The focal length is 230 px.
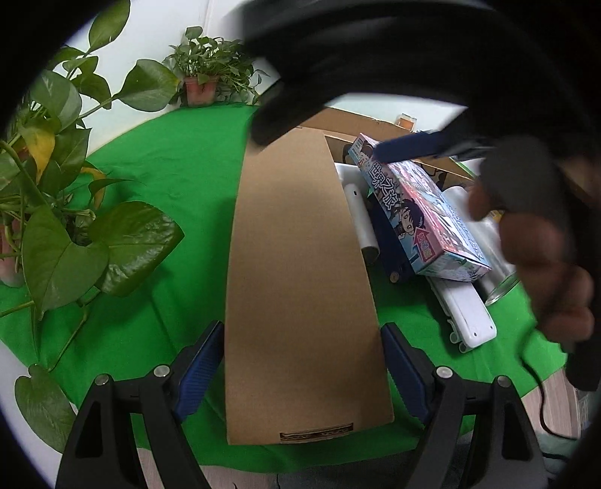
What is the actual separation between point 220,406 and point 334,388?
0.061 meters

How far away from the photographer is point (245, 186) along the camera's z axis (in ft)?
0.469

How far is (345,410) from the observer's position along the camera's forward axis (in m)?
0.080

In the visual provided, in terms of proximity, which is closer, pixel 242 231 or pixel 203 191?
pixel 242 231

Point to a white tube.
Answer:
(360,214)

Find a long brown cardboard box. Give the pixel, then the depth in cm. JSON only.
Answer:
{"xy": [304, 263], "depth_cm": 11.7}

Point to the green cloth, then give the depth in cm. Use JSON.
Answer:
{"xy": [180, 180], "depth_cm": 25.3}

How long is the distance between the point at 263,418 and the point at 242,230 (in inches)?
3.70

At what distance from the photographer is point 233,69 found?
0.600 m

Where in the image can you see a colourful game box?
[412,210]

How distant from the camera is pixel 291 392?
0.083m

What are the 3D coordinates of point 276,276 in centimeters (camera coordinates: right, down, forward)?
(-1.1, 0.9, 11.1)

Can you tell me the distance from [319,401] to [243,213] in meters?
0.106

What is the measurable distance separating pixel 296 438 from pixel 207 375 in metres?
0.045

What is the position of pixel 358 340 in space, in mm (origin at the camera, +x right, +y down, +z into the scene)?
(27, 37, 99)

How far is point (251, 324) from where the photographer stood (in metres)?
0.097

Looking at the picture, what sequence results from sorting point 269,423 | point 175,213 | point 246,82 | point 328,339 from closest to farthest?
point 269,423, point 328,339, point 175,213, point 246,82

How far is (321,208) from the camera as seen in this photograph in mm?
140

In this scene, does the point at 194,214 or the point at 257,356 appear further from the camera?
the point at 194,214

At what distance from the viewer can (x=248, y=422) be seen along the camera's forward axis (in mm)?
74

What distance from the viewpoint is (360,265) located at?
0.396 ft
